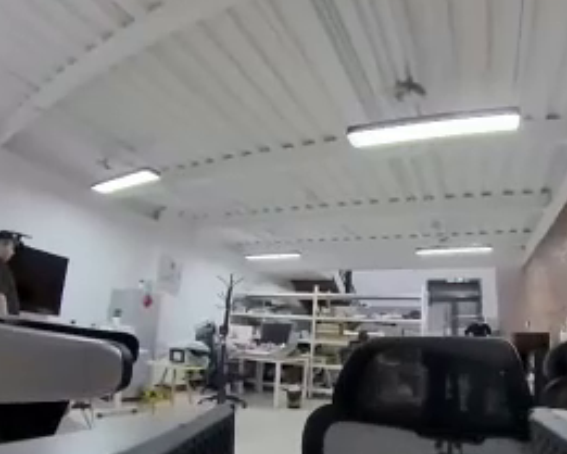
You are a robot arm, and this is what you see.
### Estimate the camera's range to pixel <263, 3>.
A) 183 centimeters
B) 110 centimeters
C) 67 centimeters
A

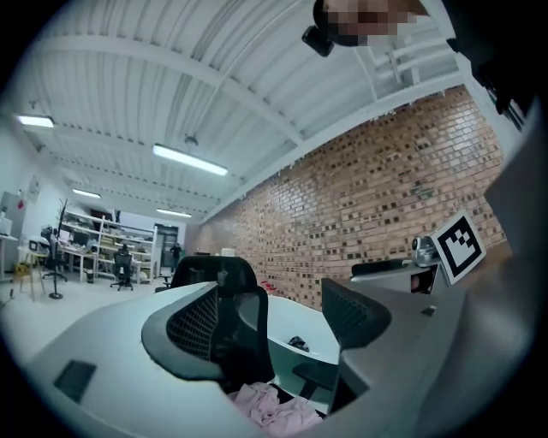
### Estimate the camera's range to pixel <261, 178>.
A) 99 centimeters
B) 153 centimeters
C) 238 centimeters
C

